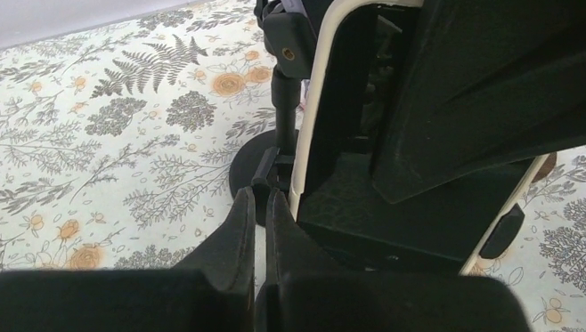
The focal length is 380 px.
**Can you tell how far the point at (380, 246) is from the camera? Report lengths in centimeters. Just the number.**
15.0

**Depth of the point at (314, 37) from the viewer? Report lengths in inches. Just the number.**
7.2

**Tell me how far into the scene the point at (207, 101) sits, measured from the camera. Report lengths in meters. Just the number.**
0.449

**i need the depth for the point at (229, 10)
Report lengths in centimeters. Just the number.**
54.5

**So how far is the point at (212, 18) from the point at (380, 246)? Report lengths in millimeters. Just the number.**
479

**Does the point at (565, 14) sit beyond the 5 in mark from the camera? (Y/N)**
N

